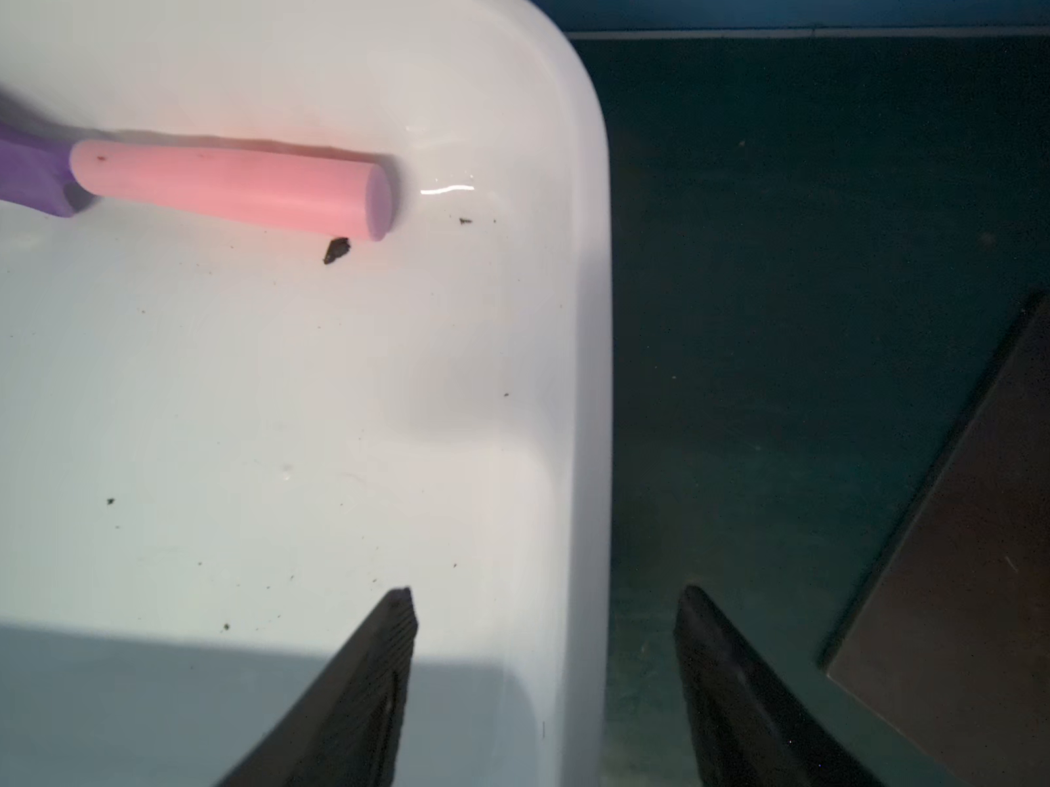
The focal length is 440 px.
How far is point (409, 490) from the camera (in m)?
0.158
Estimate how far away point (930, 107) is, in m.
0.166
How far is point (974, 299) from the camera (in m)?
0.157
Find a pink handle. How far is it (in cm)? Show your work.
Position in the image: (274, 189)
Opposite edges: (71, 169), (392, 203)
Span in pixels = sqrt((392 - 71)^2 + (203 - 169)^2) = 323 px
Real span: about 11.1 cm
Depth = focal length * real span / span in pixels = 440 * 11.1 / 323 = 15.1 cm
